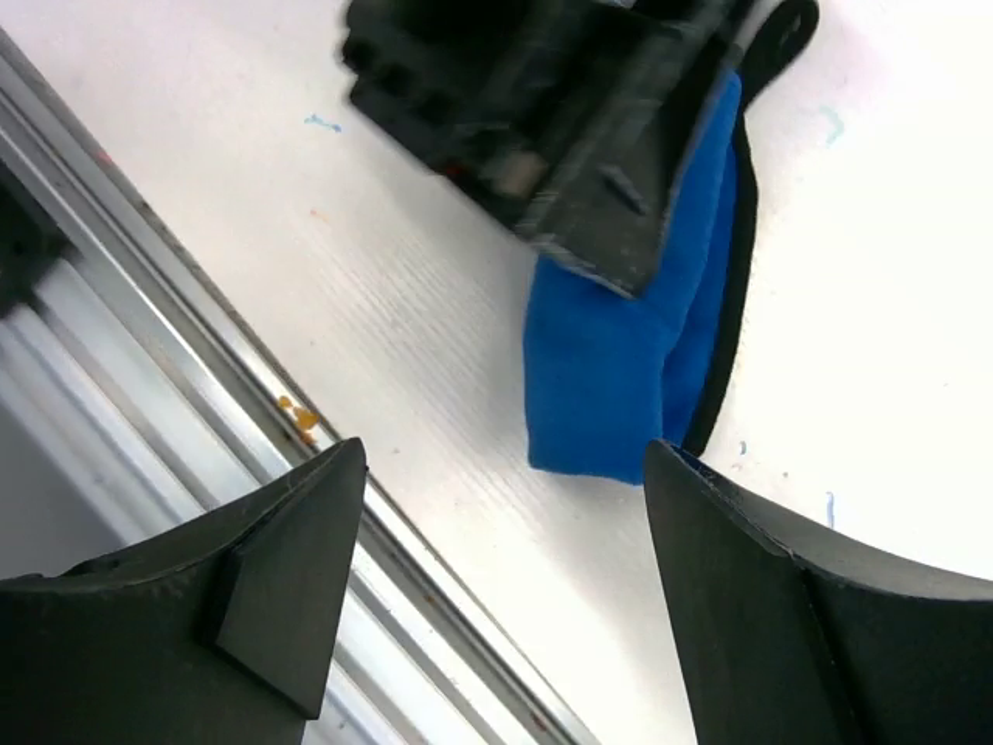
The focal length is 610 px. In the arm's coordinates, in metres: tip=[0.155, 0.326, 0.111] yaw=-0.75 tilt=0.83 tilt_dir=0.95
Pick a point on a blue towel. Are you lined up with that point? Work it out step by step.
Blue towel: pixel (615, 365)
Spot straight below the gripper: (531, 421)
Error right in the picture ≈ 0.029 m
Error up in the picture ≈ 0.020 m
Picture right, in the arm's axes = (cos(yaw), sin(yaw)) = (cos(-0.75), sin(-0.75)) = (0.732, -0.682)
Picture up, in the arm's axes = (-sin(yaw), cos(yaw)) = (0.682, 0.732)
Move = error right · picture right + error up · picture up = 0.029 · (0.732, -0.682) + 0.020 · (0.682, 0.732) = (0.035, -0.005) m
Goal = tip + move = (0.155, 0.326) + (0.035, -0.005) = (0.190, 0.321) m
Distance to move = √(0.035² + (-0.005)²) = 0.035 m
Lined up (within 0.02 m)? 0.035 ≥ 0.02, so no
